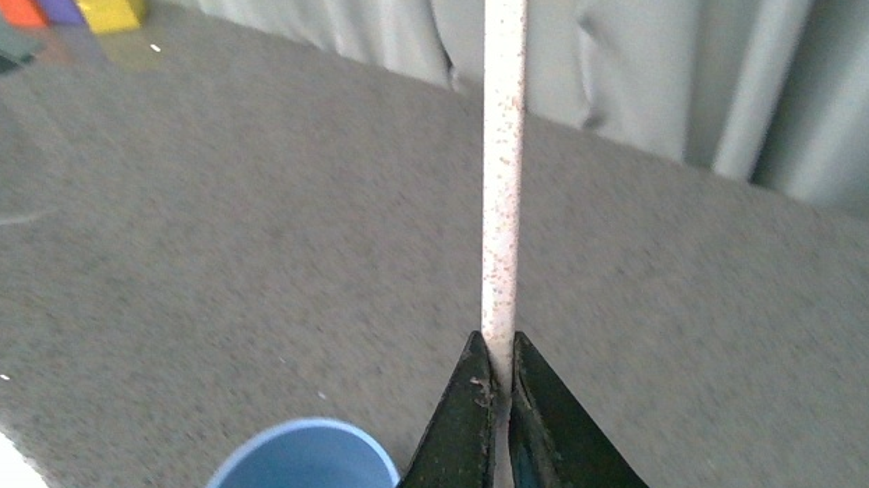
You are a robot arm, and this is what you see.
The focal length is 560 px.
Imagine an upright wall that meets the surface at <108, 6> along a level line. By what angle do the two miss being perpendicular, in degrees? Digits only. 89
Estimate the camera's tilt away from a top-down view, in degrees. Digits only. 42
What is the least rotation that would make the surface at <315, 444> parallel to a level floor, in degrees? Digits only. 80
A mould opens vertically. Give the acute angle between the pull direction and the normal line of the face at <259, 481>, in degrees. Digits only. 80
